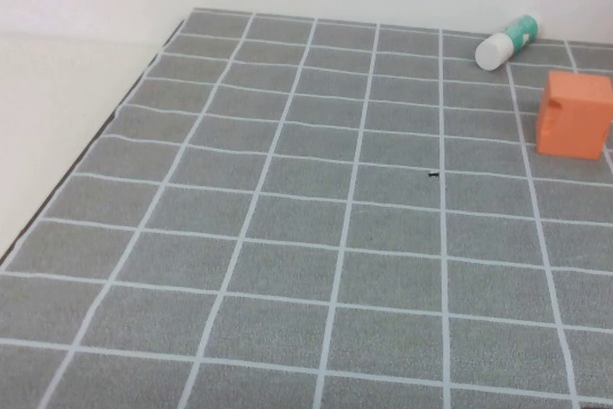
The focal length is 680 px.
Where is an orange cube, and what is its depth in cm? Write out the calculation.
Location: (579, 102)
Endpoints: (571, 157), (581, 74)
Apparent size = sqrt((581 - 571)**2 + (157 - 74)**2) = 84 px
Real size ~ 4.9 cm
Distance = focal length * real size / apparent size = 680 * 4.9 / 84 = 39.7 cm
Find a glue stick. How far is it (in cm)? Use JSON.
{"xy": [502, 45], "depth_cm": 50.0}
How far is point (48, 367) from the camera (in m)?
0.272
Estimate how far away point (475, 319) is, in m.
0.304
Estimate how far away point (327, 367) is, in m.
0.278
